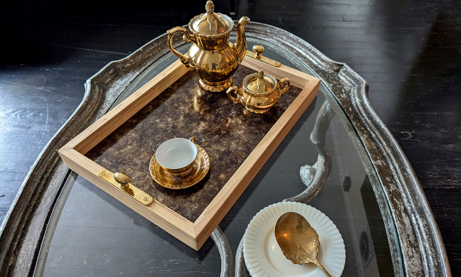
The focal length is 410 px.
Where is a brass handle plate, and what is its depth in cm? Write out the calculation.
Pixel: (127, 188)
Edge pixels: (99, 171), (152, 203)
Apparent size = sqrt((152 - 99)^2 + (203 - 171)^2) = 62 px
Real size ≈ 10.9 cm
Depth = focal length * real size / apparent size = 410 * 10.9 / 62 = 72.1 cm
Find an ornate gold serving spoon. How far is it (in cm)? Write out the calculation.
Pixel: (298, 239)
Edge pixels: (281, 215), (328, 276)
Apparent size = sqrt((328 - 281)^2 + (276 - 215)^2) = 77 px
Real size ≈ 12.9 cm
Depth = focal length * real size / apparent size = 410 * 12.9 / 77 = 68.7 cm
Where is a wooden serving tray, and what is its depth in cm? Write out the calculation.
Pixel: (210, 132)
Edge pixels: (79, 174), (315, 95)
Apparent size = sqrt((315 - 79)^2 + (174 - 95)^2) = 249 px
Real size ≈ 50.3 cm
Depth = focal length * real size / apparent size = 410 * 50.3 / 249 = 82.8 cm
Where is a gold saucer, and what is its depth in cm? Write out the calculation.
Pixel: (185, 178)
Edge pixels: (153, 179), (209, 165)
Apparent size = sqrt((209 - 153)^2 + (179 - 165)^2) = 58 px
Real size ≈ 10.7 cm
Depth = focal length * real size / apparent size = 410 * 10.7 / 58 = 75.6 cm
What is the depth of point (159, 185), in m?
0.751
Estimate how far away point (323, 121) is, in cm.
90.3
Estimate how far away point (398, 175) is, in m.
0.865
